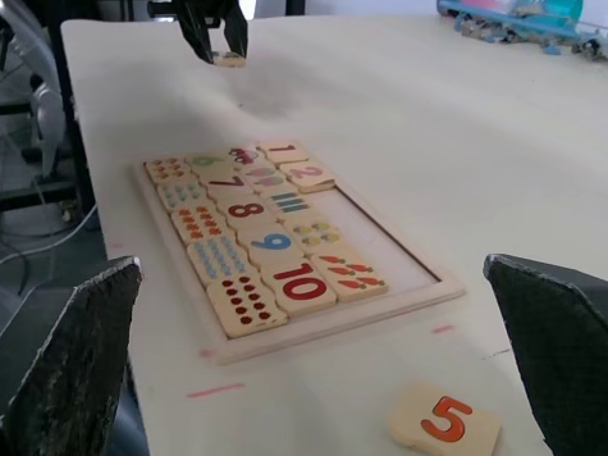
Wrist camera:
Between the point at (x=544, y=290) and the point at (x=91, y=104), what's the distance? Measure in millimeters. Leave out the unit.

460

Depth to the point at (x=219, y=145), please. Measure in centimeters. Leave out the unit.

39.1

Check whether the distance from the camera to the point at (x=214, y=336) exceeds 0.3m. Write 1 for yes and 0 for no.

0

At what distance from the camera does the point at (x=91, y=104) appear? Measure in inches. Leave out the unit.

18.0

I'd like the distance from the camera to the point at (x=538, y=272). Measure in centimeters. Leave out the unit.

8.5

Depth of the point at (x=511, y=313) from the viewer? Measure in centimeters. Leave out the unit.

9.5

